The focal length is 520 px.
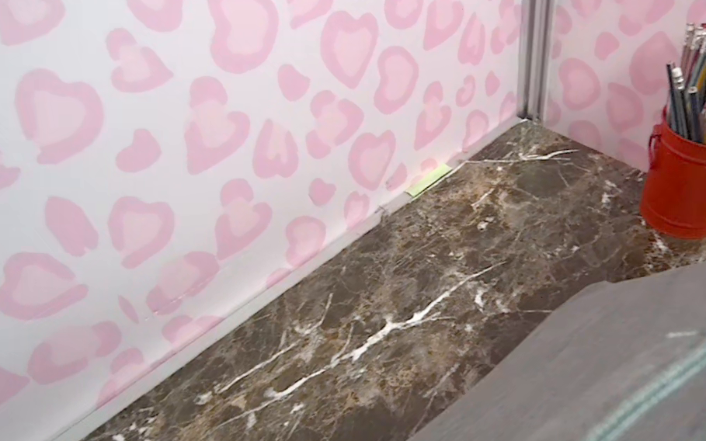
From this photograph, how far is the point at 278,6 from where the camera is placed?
1.671ft

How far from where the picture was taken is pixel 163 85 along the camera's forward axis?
478mm

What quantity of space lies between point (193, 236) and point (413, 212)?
25.4 cm

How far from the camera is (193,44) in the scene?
0.479 metres

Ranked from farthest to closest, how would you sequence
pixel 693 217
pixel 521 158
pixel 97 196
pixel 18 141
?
pixel 521 158 > pixel 693 217 > pixel 97 196 > pixel 18 141

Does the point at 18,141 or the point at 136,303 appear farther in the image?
the point at 136,303

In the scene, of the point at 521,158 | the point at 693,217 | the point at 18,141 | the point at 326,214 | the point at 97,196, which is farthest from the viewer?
the point at 521,158

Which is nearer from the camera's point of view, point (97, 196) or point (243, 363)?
point (97, 196)

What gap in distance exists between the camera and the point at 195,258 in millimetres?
557

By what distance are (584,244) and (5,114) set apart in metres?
0.530

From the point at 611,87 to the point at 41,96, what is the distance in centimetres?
63.8

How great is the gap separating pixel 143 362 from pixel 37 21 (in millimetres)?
304

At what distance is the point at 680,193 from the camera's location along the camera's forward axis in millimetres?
513

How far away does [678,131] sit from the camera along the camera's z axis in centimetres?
49.2

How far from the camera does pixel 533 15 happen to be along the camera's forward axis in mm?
706

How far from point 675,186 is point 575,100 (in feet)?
0.869

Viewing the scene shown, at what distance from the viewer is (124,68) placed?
455 mm

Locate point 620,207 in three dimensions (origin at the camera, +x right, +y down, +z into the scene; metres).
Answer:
(0.327, -0.015, 0.594)

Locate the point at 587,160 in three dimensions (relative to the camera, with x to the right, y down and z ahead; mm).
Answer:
(318, -76, 670)

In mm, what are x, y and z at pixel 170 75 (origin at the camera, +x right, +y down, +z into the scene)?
(-145, -110, 478)

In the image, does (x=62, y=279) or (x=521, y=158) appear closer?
(x=62, y=279)

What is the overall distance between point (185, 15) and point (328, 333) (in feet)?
0.959

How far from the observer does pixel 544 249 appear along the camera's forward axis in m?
0.567
